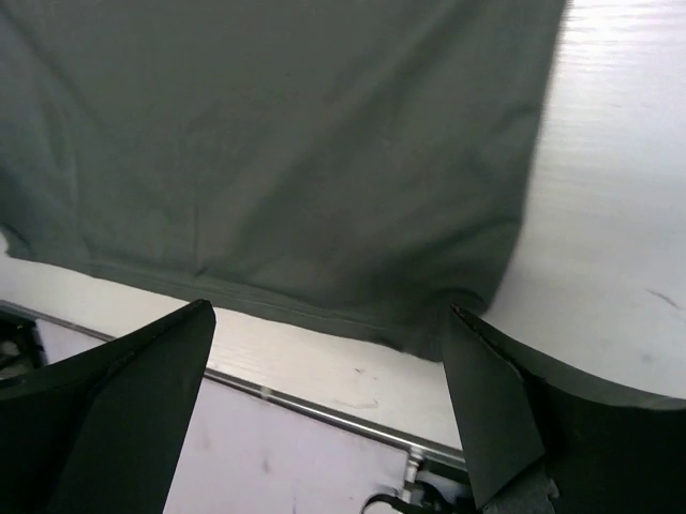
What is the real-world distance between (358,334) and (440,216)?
3.95 inches

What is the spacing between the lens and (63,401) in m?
0.069

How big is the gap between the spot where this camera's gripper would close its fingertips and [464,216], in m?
0.117

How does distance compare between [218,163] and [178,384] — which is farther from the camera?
[218,163]

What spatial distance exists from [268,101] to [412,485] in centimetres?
29.0

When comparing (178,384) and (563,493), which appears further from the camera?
(178,384)

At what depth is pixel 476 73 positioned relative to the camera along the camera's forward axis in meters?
0.203

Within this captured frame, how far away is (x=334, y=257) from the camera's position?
0.888ft

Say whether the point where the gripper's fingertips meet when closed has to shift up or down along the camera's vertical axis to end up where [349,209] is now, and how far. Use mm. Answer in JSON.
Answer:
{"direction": "up", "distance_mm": 49}

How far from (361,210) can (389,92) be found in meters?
0.068

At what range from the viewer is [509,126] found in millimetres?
206

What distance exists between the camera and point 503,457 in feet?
0.300

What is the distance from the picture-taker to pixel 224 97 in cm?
25.6

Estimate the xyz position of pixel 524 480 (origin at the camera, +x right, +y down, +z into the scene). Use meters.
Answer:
(0.035, 0.042, 0.081)

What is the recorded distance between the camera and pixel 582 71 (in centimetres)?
18.7

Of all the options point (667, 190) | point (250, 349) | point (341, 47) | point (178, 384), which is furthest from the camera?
point (250, 349)

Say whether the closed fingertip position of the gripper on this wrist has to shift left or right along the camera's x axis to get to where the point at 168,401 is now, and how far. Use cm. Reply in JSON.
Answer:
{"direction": "left", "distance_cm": 4.0}

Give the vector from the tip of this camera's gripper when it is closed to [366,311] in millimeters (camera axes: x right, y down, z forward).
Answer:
(21, 15, 128)

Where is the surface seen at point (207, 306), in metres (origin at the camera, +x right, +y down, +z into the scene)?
(-0.047, 0.015, 0.145)

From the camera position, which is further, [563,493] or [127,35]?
[127,35]

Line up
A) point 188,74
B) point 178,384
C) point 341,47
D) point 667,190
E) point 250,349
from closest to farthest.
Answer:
point 178,384 → point 667,190 → point 341,47 → point 188,74 → point 250,349

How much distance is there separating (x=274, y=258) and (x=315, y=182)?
2.50 inches

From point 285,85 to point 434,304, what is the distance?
157 millimetres

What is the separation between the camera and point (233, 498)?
0.415 meters

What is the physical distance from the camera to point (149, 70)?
10.56 inches

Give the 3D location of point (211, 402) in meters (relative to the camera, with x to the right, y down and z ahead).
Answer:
(-0.116, 0.122, 0.368)

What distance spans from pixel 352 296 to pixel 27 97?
28.9cm
